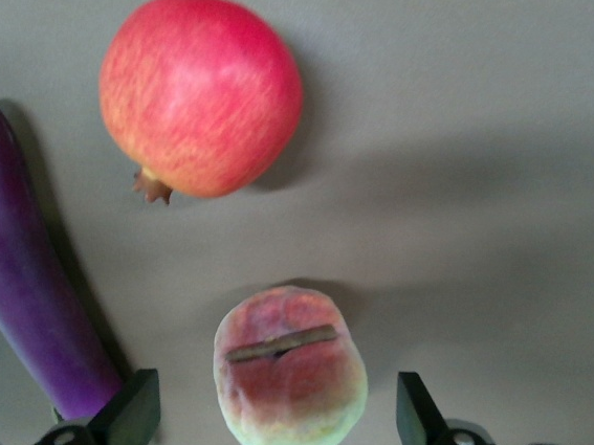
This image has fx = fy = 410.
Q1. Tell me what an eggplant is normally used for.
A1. An eggplant is normally cooked and eaten as food.

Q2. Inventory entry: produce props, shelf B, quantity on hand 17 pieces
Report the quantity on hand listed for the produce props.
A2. The quantity on hand is 17 pieces.

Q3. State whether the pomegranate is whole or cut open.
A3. The pomegranate is whole.

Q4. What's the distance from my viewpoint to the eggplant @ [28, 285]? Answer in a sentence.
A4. The estimated depth of the eggplant @ [28, 285] from the camera is 210 millimetres.

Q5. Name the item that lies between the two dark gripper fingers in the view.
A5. A peach-like fruit with a brown strip across it lies between the gripper fingers.

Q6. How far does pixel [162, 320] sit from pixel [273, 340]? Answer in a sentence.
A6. The actual distance between pixel [273, 340] and pixel [162, 320] is close to 94 millimetres.

